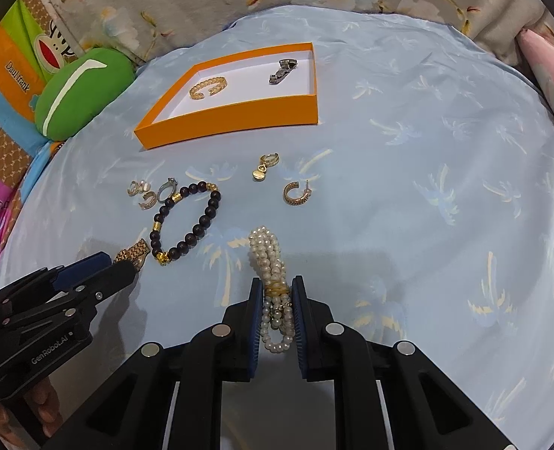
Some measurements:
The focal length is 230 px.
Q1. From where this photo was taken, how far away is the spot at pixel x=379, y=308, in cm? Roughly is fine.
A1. I'd estimate 11 centimeters.

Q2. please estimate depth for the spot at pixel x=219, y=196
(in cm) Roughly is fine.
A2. About 17 centimeters.

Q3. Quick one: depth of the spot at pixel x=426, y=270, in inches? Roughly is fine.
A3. About 5 inches.

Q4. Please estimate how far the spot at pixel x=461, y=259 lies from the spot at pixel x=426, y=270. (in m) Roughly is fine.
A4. About 0.03 meters, straight-line.

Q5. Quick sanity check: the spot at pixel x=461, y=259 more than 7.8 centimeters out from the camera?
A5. yep

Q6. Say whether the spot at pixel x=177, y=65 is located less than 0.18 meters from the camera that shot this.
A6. nope

